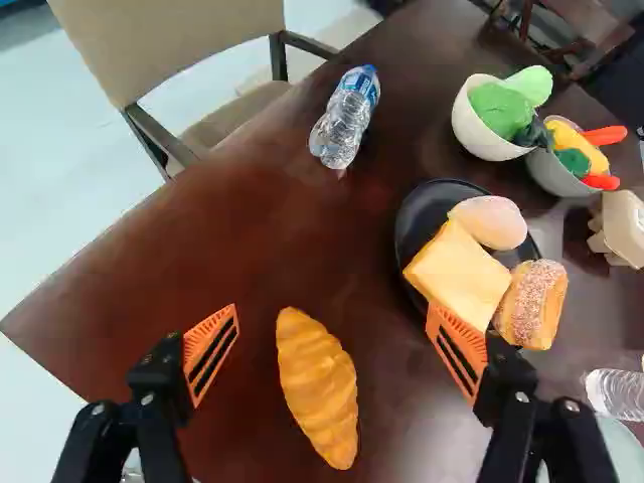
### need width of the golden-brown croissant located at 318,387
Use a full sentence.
To fit around the golden-brown croissant located at 318,387, the fingers should spread 6.5 cm.

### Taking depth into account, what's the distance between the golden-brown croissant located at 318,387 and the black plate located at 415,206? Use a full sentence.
The distance of the golden-brown croissant located at 318,387 from the black plate located at 415,206 is about 26.2 cm.

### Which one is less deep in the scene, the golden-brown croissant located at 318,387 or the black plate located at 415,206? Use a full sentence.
Between the golden-brown croissant located at 318,387 and the black plate located at 415,206, the one that comes first in depth is the golden-brown croissant.

